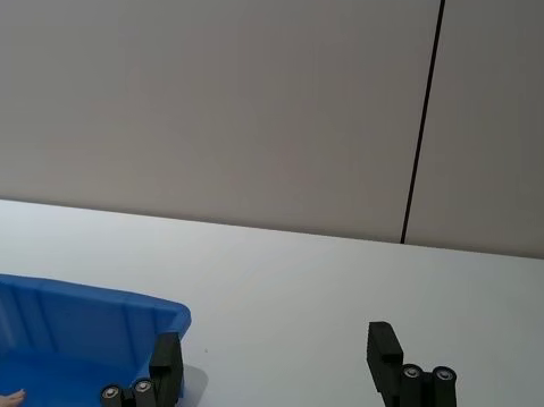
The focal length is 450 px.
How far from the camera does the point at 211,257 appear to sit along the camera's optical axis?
0.504m

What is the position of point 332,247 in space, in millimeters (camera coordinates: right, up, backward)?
(70, -52, -524)

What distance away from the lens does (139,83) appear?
0.521m

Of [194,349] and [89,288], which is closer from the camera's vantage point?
[89,288]

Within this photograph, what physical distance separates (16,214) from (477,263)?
58.0 centimetres

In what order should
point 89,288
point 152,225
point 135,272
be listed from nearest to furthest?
point 89,288 → point 135,272 → point 152,225

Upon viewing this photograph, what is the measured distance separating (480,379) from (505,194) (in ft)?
0.720

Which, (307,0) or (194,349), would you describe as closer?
(194,349)

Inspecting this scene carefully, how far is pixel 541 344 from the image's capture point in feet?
1.270

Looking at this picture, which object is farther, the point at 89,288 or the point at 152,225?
the point at 152,225

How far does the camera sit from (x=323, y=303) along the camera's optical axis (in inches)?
17.16

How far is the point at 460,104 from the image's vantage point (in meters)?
0.459

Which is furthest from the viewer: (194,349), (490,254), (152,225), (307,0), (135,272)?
(152,225)

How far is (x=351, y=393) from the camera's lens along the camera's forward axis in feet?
1.106

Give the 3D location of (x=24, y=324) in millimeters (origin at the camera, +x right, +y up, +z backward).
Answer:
(-202, -99, -353)

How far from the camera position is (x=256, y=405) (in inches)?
12.87

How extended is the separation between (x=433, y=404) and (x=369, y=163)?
383mm

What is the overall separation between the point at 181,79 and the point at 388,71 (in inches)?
8.92

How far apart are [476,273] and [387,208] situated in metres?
0.119

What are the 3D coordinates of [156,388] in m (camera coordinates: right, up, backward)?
(-0.040, -0.064, -0.149)

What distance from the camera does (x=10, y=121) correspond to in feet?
1.897

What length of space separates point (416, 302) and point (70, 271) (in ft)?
1.195

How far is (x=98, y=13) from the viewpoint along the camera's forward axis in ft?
1.627
